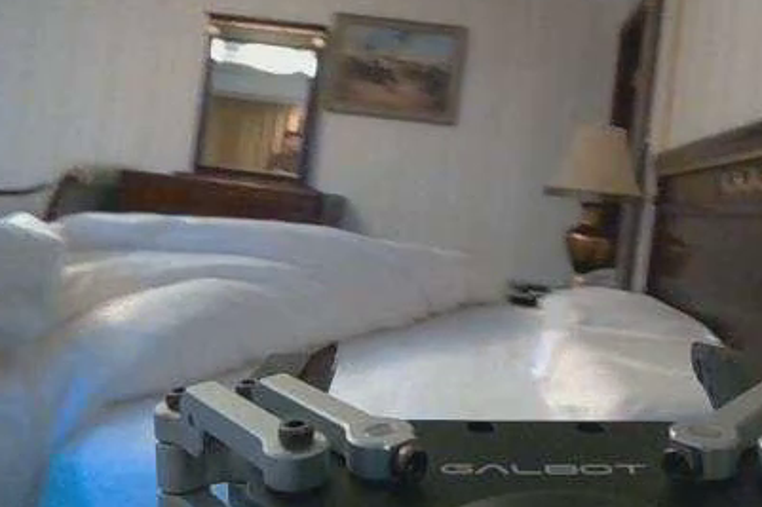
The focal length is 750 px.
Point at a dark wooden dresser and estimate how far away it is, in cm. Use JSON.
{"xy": [171, 194], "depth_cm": 396.8}
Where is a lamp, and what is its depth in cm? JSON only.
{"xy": [597, 171], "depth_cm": 304.1}
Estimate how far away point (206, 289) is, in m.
1.237
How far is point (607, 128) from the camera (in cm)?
313.8
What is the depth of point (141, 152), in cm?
444.9
